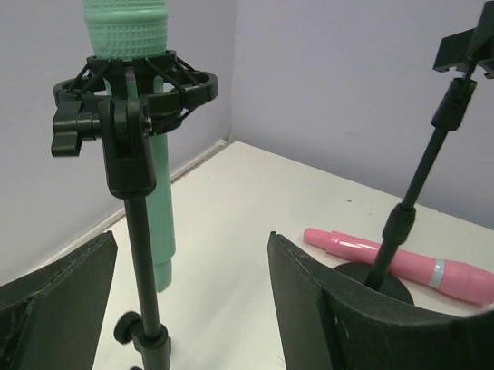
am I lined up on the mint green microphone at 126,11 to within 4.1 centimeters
No
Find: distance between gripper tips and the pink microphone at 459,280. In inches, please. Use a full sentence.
The distance from the fingertips to the pink microphone at 459,280 is 17 inches.
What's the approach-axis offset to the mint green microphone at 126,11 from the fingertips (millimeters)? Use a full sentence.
The forward distance from the fingertips along the approach axis to the mint green microphone at 126,11 is 103 millimeters.
